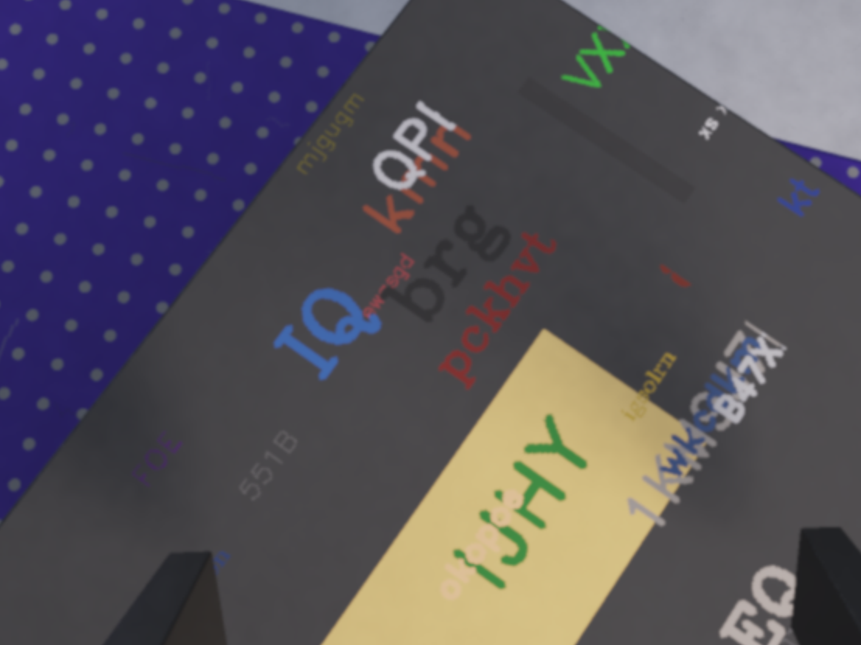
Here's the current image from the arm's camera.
The gripper's remaining advance to be level with the box located at 582,415 is 2.7 centimetres.
The displacement from the fingertips to the spot at 780,423 in the end-effector frame is 4.3 centimetres to the right, 1.1 centimetres up and 2.5 centimetres forward.
Expressed in the hand's own frame, the displacement to the spot at 740,367 is 3.7 centimetres to the right, 1.9 centimetres up and 3.0 centimetres forward.
To line the gripper up with the box located at 582,415, it needs to move 1.2 centimetres to the right.
To bring the jaws onto the box located at 582,415 vertically in the wrist view, the gripper should travel 1.2 centimetres up.
